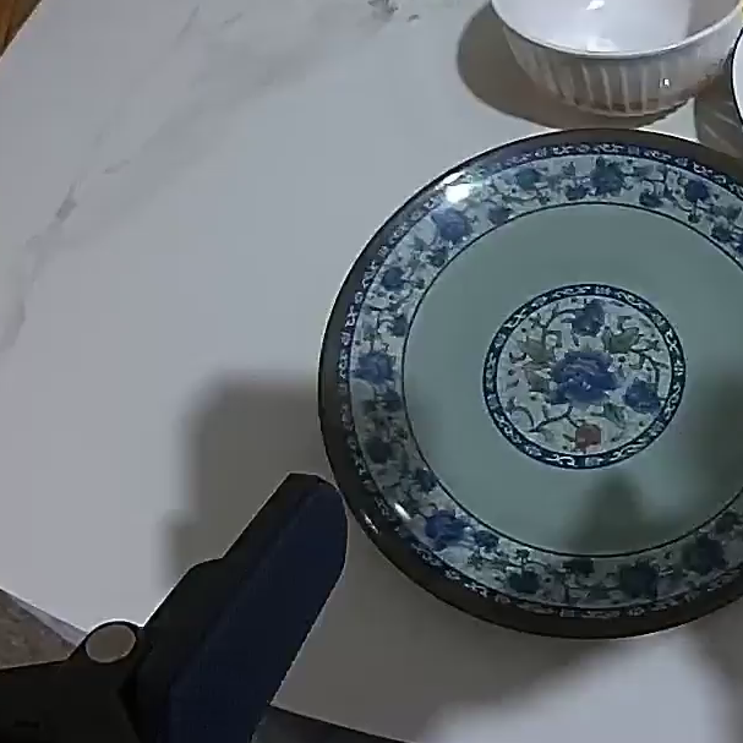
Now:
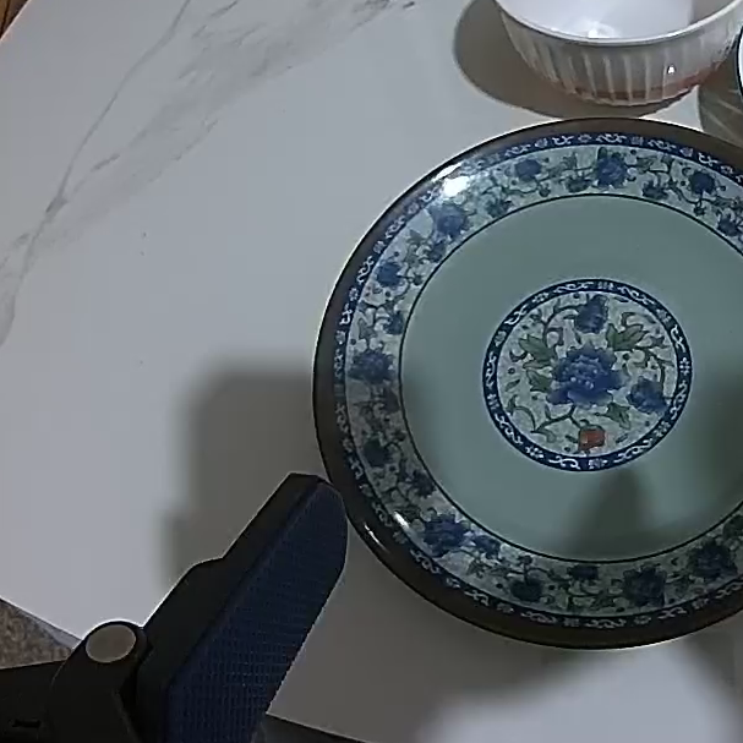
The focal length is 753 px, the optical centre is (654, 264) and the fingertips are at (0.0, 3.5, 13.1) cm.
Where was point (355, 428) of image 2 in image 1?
[359, 426]
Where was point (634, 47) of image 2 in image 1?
[631, 60]
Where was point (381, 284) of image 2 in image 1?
[385, 288]
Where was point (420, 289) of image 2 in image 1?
[423, 293]
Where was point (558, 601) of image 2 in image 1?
[554, 593]
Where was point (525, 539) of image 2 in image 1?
[523, 533]
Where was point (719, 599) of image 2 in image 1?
[710, 591]
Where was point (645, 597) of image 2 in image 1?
[639, 590]
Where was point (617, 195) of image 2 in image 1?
[614, 203]
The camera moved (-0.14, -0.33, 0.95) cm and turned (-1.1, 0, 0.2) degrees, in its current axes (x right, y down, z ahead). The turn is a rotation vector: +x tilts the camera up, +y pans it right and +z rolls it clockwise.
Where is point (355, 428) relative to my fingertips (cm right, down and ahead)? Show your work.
Same point in image 1: (359, 426)
Lens distortion: significant, but it mostly cancels in the depth
Without the rotation = (359, 426) rotated by (1.1, 0, -0.2) degrees = (361, 412)
Parallax in y = 412 - 428 = -16 px
Pixels from centre = 412 - 264 = 148 px
Depth = (focal length * move down - pixels from centre * move ahead) / parallax = (753 * (-0.33) - 148 * 0.95) / (-16) = (-248.49 - 140.6) / (-16) = -389.09 / (-16) = 24.3 cm
Right of the camera ≈ -10.4 cm
Down from the camera ≈ 5.7 cm
Offset = (right, down, depth) - fingertips = (-10.4, 5.7, 24.3) - (0.0, 3.5, 13.1) = (-10.4, 2.2, 11.2) cm
Between the fingers? no
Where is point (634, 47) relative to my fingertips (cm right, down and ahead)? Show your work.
Same point in image 1: (631, 60)
Lens distortion: small
Without the rotation = (631, 60) rotated by (1.1, 0, -0.2) degrees = (630, 44)
Parallax in x = 630 - 634 = -4 px, too small to triangulate
Depth by eye ≈ 27.2 cm
Right of the camera ≈ -0.7 cm
Down from the camera ≈ -8.1 cm
Offset = (right, down, depth) - fingertips = (-0.7, -8.1, 27.2) - (0.0, 3.5, 13.1) = (-0.7, -11.6, 14.1) cm
Between the fingers? no
